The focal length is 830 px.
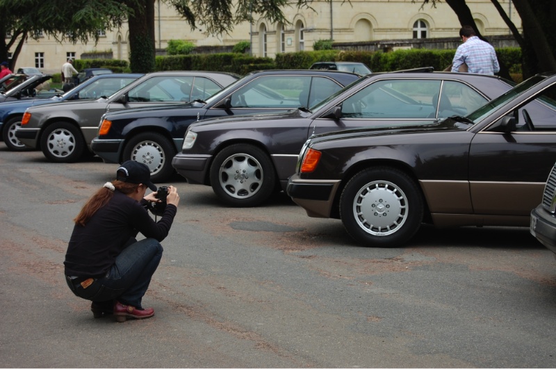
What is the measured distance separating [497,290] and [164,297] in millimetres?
2621

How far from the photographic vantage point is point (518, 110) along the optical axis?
792 centimetres

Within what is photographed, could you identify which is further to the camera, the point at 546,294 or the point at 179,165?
the point at 179,165

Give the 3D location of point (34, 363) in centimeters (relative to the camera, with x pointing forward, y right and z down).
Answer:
(496, -145, 107)

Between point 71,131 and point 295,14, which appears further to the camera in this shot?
point 295,14

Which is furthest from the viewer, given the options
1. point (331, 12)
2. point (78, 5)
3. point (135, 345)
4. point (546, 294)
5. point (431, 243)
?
point (331, 12)

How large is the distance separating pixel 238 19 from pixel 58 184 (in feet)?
54.1

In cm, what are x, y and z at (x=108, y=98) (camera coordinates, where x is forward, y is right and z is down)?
(1519, -309, -157)

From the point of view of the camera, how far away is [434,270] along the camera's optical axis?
7.24 m

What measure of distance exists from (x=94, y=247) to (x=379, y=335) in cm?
198

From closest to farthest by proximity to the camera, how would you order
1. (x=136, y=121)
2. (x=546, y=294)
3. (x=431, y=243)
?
1. (x=546, y=294)
2. (x=431, y=243)
3. (x=136, y=121)

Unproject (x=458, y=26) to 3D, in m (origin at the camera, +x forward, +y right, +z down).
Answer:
(57.28, 12.41, -10.91)

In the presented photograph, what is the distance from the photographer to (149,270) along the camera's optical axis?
19.1 ft

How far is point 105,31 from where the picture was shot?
2744cm

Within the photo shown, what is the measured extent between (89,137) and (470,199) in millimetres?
9398

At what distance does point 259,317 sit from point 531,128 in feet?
11.6

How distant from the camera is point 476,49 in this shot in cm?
1305

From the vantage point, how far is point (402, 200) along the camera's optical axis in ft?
26.4

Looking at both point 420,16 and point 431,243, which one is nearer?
point 431,243

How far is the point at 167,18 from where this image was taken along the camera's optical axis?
236 feet

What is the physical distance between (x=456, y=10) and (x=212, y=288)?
1107cm

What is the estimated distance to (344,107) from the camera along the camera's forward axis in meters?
9.80

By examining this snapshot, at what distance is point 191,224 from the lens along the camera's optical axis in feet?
31.3
